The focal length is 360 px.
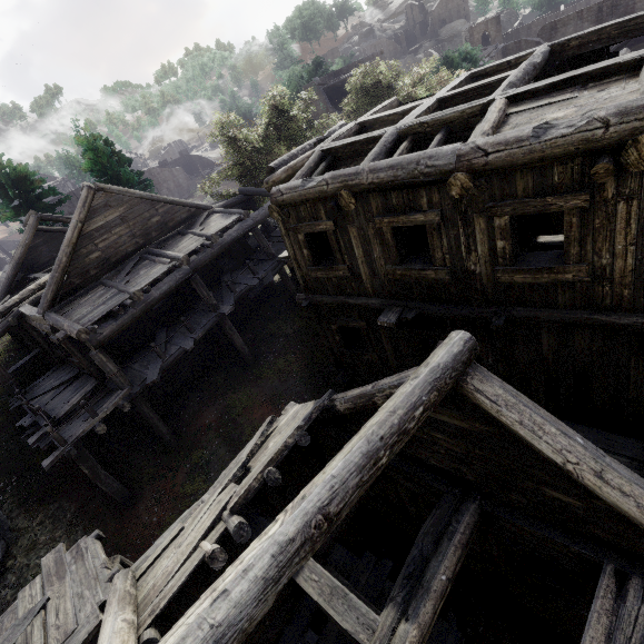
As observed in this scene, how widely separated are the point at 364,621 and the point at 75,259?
1455cm

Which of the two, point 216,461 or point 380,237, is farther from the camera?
point 216,461

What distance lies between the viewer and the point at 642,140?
4148 mm

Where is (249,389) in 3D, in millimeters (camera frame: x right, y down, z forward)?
(-3154, 2920, 15440)

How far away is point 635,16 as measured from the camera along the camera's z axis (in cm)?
794

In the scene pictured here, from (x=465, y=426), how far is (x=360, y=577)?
716 cm

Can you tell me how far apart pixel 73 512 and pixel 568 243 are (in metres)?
17.2

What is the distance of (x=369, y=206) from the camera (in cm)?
702

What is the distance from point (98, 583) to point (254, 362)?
33.9 feet

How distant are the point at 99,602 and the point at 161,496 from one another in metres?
6.58

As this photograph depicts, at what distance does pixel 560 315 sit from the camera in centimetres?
603

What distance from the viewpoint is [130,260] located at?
47.7ft

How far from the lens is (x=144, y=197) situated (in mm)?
14938

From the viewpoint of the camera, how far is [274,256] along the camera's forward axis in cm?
1757

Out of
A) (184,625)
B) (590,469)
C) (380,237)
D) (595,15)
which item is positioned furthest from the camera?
(595,15)

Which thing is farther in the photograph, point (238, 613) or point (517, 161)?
point (517, 161)

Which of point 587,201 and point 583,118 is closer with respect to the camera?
point 583,118

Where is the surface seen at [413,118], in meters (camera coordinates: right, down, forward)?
(2.07, -4.65, 8.07)

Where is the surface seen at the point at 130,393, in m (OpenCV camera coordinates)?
(-6.78, 2.50, 12.49)

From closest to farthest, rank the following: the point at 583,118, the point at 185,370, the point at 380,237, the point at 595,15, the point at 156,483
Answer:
1. the point at 583,118
2. the point at 380,237
3. the point at 156,483
4. the point at 185,370
5. the point at 595,15

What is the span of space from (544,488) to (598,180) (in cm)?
409

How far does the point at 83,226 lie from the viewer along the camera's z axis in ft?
44.0

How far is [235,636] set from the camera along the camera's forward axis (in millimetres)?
2741
